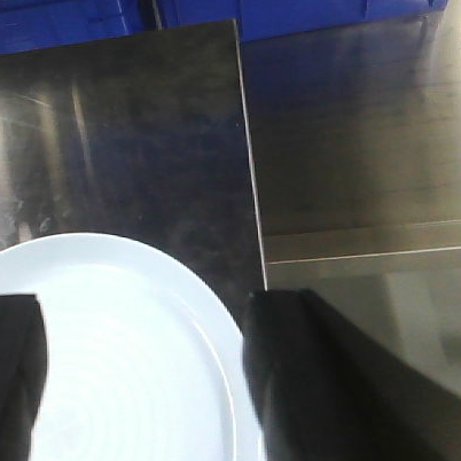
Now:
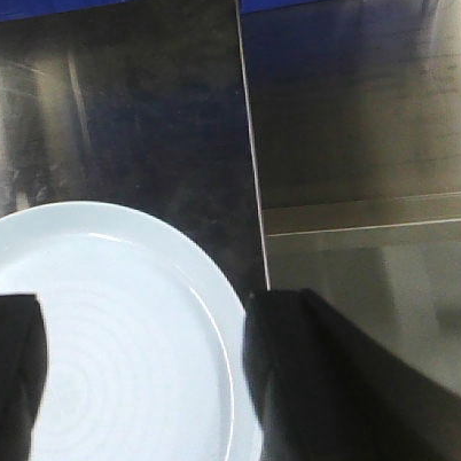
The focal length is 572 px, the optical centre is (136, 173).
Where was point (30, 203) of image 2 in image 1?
[33, 234]
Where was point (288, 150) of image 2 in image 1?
[289, 177]
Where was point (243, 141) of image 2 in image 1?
[244, 173]
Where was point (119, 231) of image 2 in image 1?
[122, 262]
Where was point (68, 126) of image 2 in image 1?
[71, 157]
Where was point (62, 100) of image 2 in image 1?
[66, 131]
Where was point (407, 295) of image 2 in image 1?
[412, 322]
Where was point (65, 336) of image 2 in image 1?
[68, 368]
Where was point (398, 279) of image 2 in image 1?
[402, 306]
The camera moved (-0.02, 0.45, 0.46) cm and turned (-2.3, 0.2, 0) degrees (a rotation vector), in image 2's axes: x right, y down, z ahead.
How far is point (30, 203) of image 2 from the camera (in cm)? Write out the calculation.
In image 1: (33, 234)
Lens distortion: small
Corrected for the turn = (33, 234) rotated by (2.3, -0.2, 0) degrees = (31, 211)
Disparity in y = 211 − 203 = 8 px, too small to triangulate
Estimated depth ≈ 32.9 cm
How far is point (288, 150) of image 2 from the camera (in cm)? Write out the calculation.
In image 1: (289, 177)
Lens distortion: small
Corrected for the turn = (289, 177) rotated by (2.3, -0.2, 0) degrees = (287, 154)
Disparity in y = 154 − 150 = 4 px, too small to triangulate
Estimated depth ≈ 80.7 cm
